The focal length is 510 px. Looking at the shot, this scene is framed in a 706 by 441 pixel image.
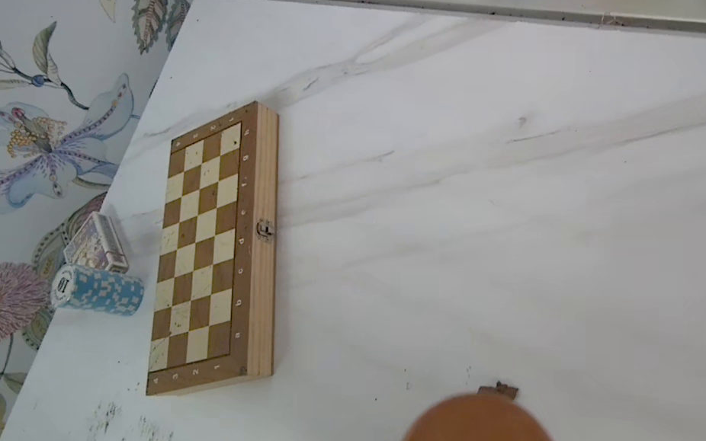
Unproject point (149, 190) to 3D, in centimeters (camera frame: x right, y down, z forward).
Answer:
(-21.7, -3.1, 64.9)

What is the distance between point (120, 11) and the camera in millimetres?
719

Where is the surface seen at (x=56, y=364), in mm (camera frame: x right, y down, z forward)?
(-319, 152, 668)

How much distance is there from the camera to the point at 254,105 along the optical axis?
0.525m

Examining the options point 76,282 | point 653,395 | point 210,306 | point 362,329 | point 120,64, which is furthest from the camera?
point 120,64

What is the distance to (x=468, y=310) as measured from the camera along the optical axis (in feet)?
1.171

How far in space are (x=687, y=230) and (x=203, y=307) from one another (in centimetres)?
39.5

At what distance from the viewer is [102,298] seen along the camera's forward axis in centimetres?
57.5

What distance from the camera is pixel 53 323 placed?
27.36 inches

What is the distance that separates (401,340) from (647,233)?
0.629 feet

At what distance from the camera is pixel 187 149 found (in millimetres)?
571

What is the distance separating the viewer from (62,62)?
69.9cm

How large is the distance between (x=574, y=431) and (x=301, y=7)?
1.553 feet

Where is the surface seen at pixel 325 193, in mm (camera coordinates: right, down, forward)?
(-19, -23, 477)

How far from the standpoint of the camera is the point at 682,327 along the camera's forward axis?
26.4 cm

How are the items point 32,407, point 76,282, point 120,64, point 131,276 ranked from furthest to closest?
point 120,64 → point 32,407 → point 131,276 → point 76,282

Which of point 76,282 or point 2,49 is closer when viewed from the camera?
point 76,282

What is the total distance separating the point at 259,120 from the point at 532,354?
0.329 m

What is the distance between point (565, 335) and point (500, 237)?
0.081m

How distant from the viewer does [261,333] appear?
0.457 metres

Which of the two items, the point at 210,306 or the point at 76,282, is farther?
the point at 76,282

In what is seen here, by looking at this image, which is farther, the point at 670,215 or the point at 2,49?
the point at 2,49

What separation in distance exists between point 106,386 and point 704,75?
61.3cm
